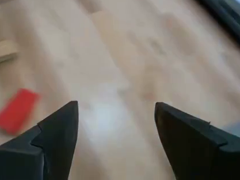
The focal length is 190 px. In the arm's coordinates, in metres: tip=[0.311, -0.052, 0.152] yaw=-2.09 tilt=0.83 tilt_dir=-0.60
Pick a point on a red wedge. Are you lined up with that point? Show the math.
Red wedge: pixel (16, 110)
Going straight down, the gripper lands at: (99, 144)
Offset right in the image ≈ -0.108 m
Offset up in the image ≈ 0.036 m
Image right, in the arm's axes = (cos(yaw), sin(yaw)) = (cos(-2.09), sin(-2.09)) = (-0.496, -0.868)
Image up, in the arm's axes = (-sin(yaw), cos(yaw)) = (0.868, -0.496)
Move = offset right × image right + offset up × image up = -0.108 × (-0.496, -0.868) + 0.036 × (0.868, -0.496) = (0.085, 0.076) m
New position = tip + move = (0.311, -0.052) + (0.085, 0.076) = (0.396, 0.024) m
Distance to move = √(0.085² + 0.076²) = 0.114 m
Lined up (within 0.02 m)? 0.114 ≥ 0.02, so no
